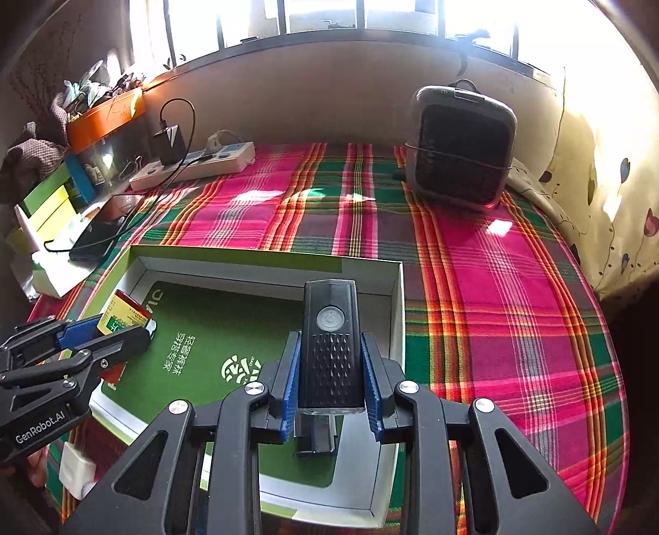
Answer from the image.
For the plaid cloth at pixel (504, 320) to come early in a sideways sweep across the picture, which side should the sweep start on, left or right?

right

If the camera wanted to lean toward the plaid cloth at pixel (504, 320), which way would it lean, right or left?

right

